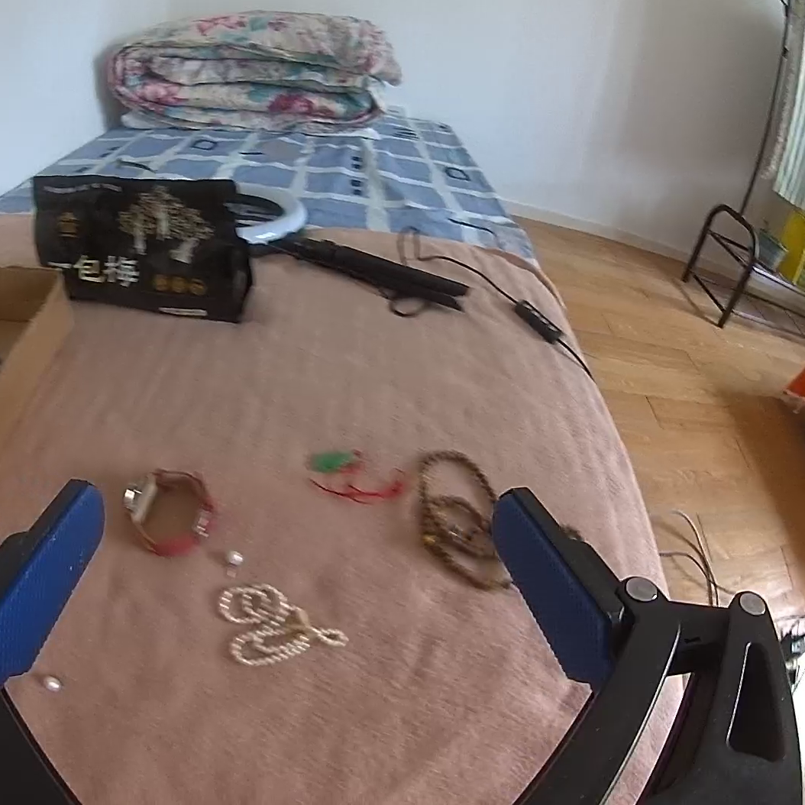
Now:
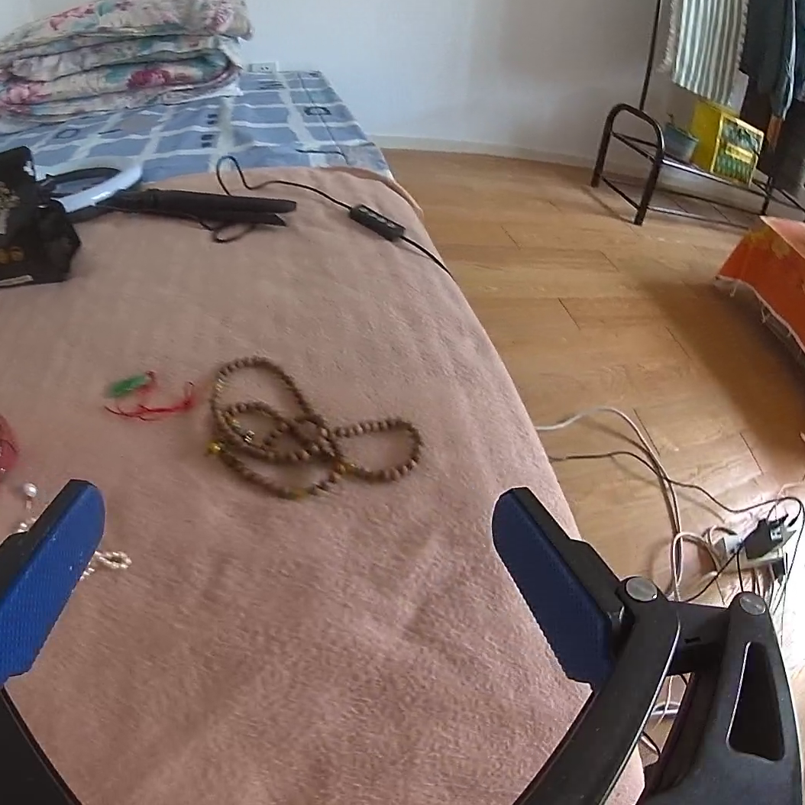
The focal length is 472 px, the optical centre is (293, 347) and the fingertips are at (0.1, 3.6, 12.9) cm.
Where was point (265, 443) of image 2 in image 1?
[468, 538]
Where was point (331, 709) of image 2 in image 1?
[504, 765]
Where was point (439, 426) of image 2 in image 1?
[596, 536]
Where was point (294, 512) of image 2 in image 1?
[489, 602]
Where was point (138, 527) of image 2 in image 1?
[353, 607]
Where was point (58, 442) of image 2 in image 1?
[260, 509]
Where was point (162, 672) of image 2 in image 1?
[373, 739]
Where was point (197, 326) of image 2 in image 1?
[393, 407]
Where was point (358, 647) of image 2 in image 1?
[531, 715]
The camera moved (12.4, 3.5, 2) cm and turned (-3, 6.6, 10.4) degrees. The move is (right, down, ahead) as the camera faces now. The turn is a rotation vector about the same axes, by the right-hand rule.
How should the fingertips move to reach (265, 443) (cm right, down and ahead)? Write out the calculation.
In image 1: (468, 538)
Lens distortion: too large to triangulate
Depth by eye: about 29.2 cm
Right of the camera: about -1.7 cm
Down from the camera: about 6.1 cm
Offset = (right, down, depth) - fingertips = (-1.7, 6.1, 29.2) - (0.1, 3.6, 12.9) = (-1.8, 2.5, 16.3) cm
Between the fingers? no
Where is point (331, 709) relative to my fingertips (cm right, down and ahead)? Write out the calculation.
In image 1: (504, 765)
Lens distortion: too large to triangulate
Depth by eye: about 17.5 cm
Right of the camera: about 1.8 cm
Down from the camera: about 17.3 cm
Offset = (right, down, depth) - fingertips = (1.8, 17.3, 17.5) - (0.1, 3.6, 12.9) = (1.7, 13.7, 4.6) cm
Between the fingers? no
